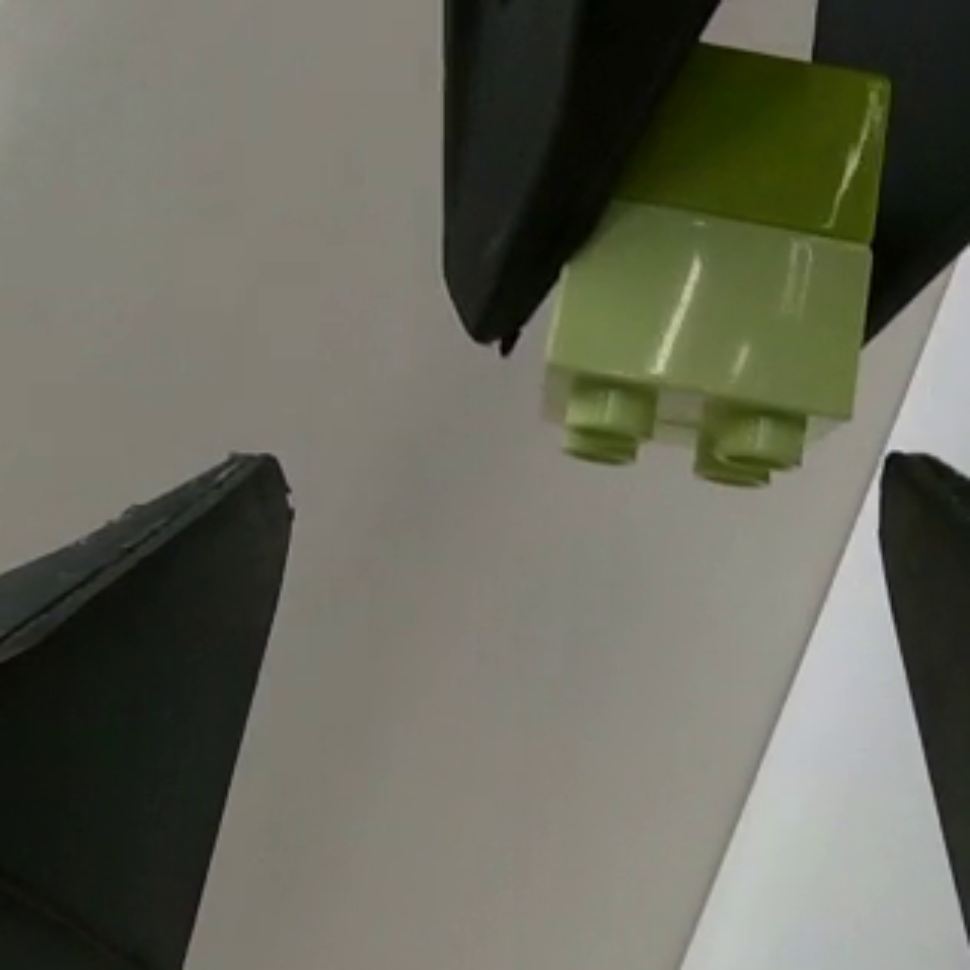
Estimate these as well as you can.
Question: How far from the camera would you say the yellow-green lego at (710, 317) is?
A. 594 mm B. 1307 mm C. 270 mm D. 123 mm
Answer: D

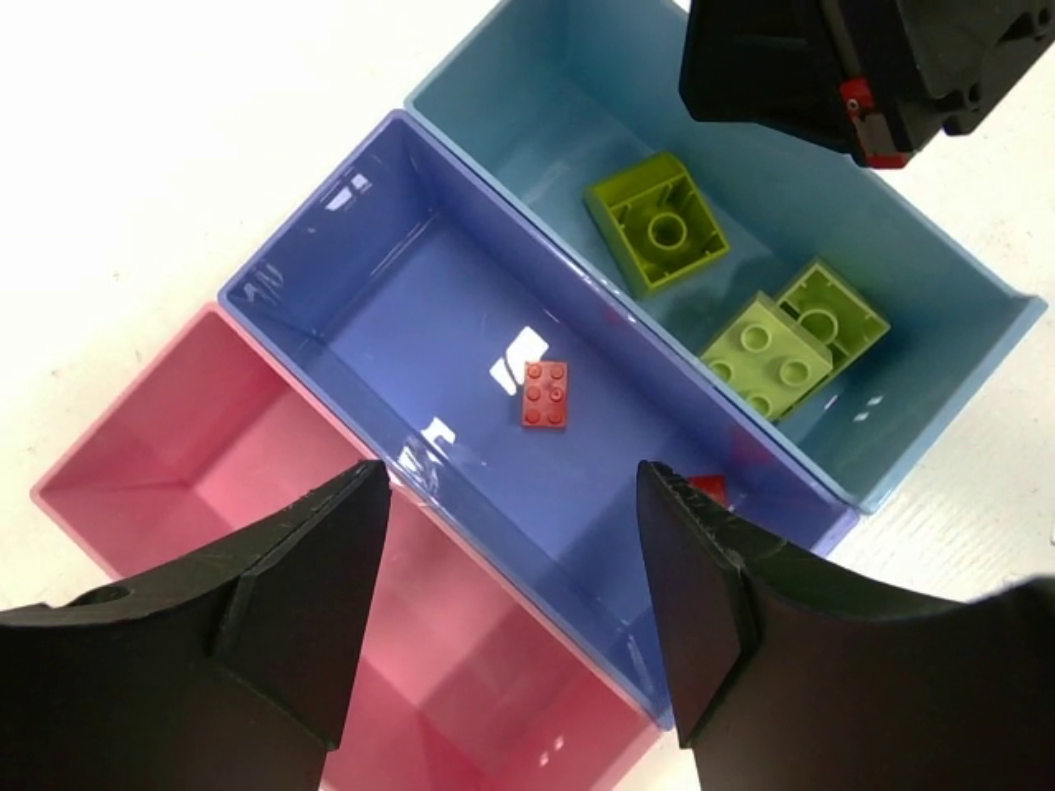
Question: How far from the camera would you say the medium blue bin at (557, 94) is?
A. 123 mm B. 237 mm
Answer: B

